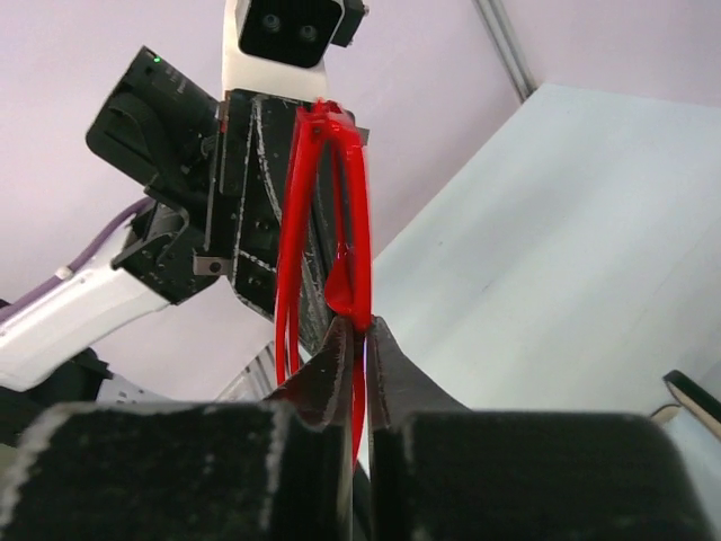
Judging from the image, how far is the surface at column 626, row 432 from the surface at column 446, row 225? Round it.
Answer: I'd say 78 centimetres.
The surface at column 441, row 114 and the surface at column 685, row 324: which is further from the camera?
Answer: The surface at column 441, row 114, it's more distant.
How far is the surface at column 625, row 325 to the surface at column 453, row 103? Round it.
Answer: Roughly 54 centimetres.
